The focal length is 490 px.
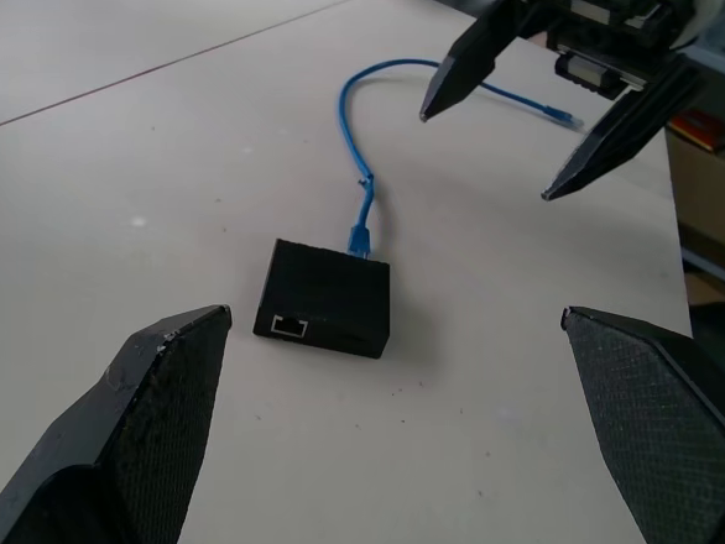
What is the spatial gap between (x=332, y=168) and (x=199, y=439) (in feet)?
0.798

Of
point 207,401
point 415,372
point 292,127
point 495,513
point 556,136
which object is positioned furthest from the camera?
point 556,136

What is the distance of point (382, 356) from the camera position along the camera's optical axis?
211 mm

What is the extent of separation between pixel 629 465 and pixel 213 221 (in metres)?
0.211

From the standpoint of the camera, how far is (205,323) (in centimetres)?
8.8

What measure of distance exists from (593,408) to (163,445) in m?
0.077

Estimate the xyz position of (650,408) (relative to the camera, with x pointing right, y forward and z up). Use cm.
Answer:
(4.3, 7.3, -2.1)

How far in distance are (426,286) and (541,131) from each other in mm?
246

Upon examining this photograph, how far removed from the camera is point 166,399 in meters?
0.070

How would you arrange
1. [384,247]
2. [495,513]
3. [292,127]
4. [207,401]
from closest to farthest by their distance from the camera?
[207,401], [495,513], [384,247], [292,127]

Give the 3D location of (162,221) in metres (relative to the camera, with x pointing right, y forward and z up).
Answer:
(-0.097, 0.236, 0.024)

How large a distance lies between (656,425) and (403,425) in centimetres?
12.5

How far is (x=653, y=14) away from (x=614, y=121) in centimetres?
5.0

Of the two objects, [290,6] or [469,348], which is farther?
[290,6]

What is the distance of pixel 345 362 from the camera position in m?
0.203

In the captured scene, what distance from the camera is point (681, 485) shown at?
6.5 cm

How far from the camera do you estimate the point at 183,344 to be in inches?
3.06

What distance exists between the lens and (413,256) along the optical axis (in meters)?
0.264

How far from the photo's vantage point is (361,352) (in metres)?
0.206

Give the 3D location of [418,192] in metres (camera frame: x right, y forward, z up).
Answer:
(0.035, 0.312, 0.051)

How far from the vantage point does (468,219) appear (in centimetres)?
30.4

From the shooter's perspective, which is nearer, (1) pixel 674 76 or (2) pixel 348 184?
(1) pixel 674 76

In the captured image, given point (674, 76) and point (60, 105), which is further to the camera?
point (60, 105)
